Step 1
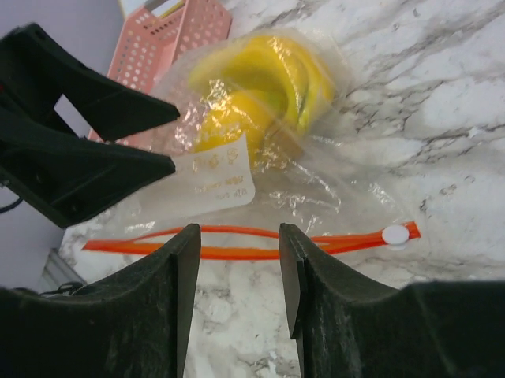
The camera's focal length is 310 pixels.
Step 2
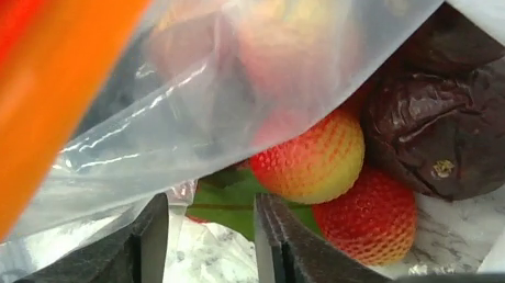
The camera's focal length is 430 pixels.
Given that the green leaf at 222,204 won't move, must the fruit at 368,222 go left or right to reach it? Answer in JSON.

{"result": "left"}

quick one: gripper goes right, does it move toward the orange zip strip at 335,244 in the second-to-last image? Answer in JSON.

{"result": true}

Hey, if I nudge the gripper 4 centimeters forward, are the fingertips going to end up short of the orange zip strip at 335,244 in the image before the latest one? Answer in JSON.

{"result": false}

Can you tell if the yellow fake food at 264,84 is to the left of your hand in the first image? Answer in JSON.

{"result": false}

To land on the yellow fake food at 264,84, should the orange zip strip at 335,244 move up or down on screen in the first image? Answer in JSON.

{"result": "up"}

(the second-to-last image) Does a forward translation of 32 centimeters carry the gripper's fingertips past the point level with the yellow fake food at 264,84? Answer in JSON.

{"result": true}

